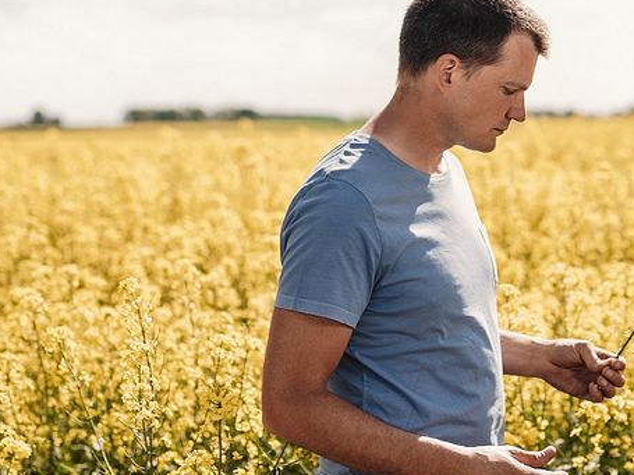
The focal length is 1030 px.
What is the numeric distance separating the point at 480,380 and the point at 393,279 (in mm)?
369

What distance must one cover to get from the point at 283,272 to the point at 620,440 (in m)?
2.34

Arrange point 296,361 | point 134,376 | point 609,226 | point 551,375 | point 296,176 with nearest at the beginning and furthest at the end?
point 296,361
point 551,375
point 134,376
point 609,226
point 296,176

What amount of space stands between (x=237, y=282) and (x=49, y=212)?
474 cm

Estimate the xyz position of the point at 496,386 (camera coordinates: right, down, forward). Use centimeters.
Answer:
(44, 37, 251)

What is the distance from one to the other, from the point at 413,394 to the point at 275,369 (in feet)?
1.16

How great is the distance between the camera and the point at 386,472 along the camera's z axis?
2.22 meters

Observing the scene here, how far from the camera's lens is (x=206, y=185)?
12.1m

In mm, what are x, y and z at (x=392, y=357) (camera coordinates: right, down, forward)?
(172, 274, 2355)

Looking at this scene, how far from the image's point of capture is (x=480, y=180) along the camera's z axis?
34.4ft

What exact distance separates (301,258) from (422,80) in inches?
20.7

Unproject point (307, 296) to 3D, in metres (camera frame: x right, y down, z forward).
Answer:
(-0.02, 0.12, 2.13)

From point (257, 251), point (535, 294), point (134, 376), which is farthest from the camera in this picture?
point (257, 251)

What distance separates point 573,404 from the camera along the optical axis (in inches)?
167

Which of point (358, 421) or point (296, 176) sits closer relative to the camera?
point (358, 421)

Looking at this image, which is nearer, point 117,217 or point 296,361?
point 296,361

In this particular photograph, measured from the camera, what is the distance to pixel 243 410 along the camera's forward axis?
3.80 meters

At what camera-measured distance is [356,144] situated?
2387mm

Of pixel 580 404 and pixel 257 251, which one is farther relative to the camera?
pixel 257 251

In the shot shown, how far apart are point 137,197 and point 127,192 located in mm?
265

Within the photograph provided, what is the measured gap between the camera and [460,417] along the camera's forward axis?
2.38m

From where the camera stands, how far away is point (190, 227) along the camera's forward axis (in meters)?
7.97

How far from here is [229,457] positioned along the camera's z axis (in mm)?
3758
